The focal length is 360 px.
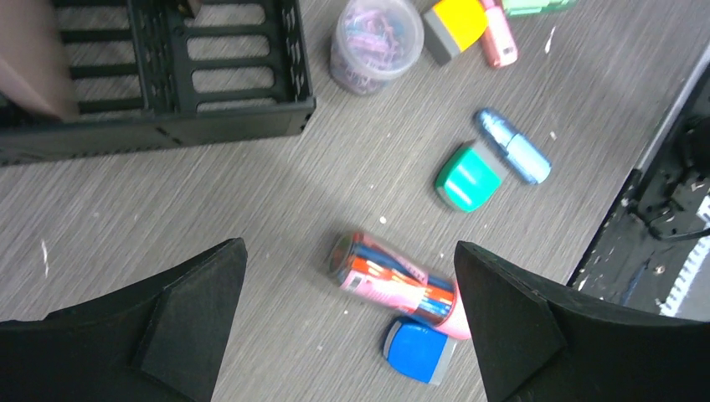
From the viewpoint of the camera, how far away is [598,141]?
354 mm

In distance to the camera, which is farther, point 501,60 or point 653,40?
point 653,40

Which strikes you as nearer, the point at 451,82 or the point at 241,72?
the point at 241,72

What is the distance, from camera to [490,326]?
11.0 centimetres

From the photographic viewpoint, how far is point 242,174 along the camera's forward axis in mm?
273

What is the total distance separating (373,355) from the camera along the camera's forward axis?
301mm

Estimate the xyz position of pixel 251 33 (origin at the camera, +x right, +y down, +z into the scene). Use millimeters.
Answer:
(-78, -126, 270)

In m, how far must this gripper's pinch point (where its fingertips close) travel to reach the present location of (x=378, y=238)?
0.121

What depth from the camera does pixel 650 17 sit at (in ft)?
1.208

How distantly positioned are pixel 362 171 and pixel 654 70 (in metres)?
0.332

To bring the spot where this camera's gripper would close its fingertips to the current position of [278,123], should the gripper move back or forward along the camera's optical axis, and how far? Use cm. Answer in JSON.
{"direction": "forward", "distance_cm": 7.5}

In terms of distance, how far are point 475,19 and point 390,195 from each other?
161 mm

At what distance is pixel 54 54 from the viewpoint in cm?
21.1

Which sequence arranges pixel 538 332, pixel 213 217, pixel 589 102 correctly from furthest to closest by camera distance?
pixel 589 102
pixel 213 217
pixel 538 332

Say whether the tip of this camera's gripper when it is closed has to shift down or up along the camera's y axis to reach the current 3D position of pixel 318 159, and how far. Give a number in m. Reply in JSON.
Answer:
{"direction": "up", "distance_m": 0.052}

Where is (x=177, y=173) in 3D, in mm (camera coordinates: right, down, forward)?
(-129, -21, 262)

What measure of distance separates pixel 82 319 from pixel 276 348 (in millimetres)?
234

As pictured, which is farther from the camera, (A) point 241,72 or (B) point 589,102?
(B) point 589,102

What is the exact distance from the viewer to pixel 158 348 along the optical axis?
83 mm

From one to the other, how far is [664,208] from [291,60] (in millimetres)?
388

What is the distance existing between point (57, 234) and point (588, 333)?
30.4 cm

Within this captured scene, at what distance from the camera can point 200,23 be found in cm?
26.3

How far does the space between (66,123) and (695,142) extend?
508mm

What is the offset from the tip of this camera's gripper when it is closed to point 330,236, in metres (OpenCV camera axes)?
(-0.017, 0.009, 0.142)

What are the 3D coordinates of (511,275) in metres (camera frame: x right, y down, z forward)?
(0.043, 0.020, 0.100)

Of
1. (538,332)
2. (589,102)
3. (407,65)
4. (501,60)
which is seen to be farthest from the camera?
(589,102)

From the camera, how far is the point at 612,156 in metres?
0.359
